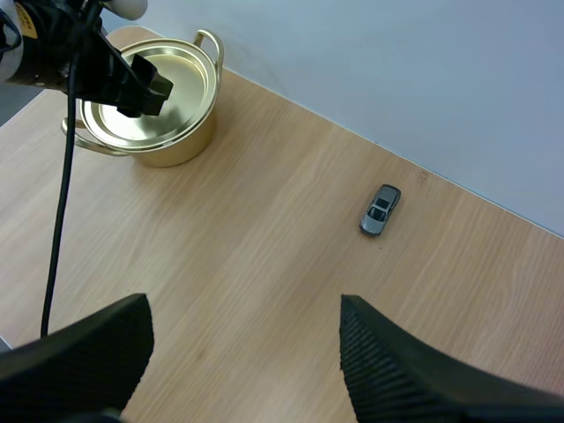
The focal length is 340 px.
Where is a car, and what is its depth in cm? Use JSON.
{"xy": [386, 198], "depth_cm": 39.1}
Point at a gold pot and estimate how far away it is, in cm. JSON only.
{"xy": [165, 140], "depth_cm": 38.8}
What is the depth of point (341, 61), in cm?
36.4
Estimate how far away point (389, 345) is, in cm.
7.8
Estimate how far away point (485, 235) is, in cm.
38.6
